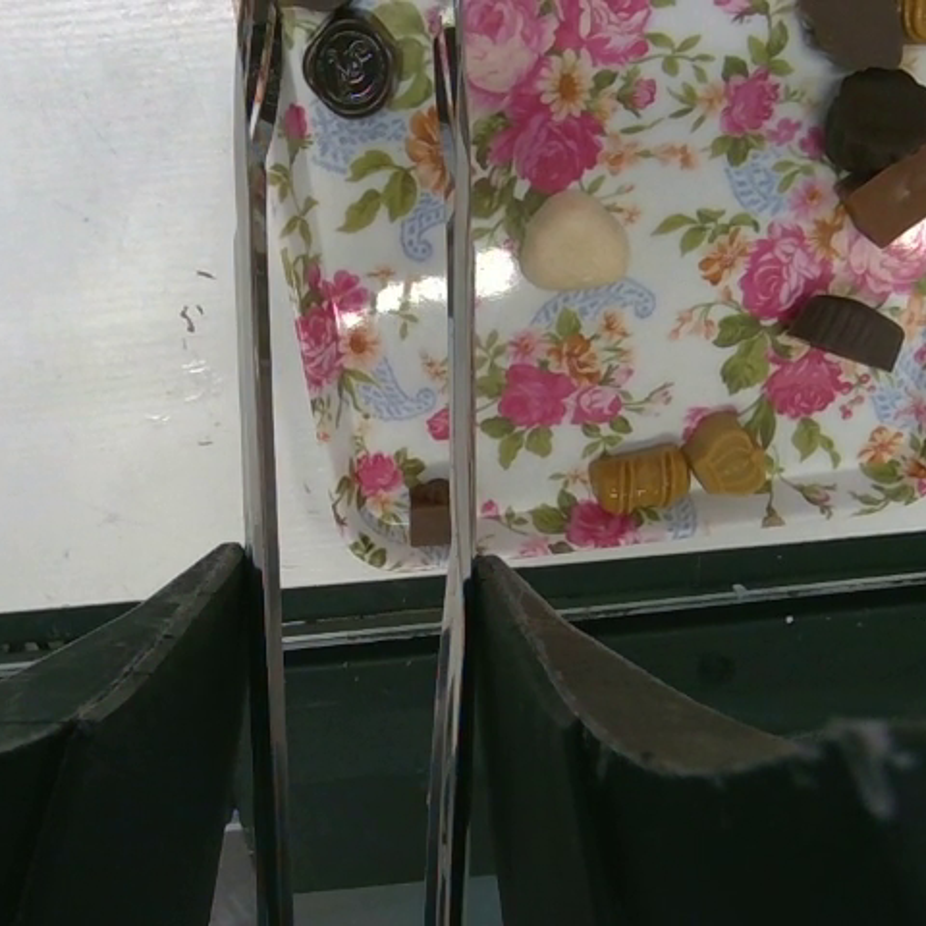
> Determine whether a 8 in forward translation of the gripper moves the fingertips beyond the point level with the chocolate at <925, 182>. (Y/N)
Y
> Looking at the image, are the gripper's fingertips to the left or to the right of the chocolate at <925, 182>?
Left
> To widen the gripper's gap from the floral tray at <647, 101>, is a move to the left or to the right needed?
Left
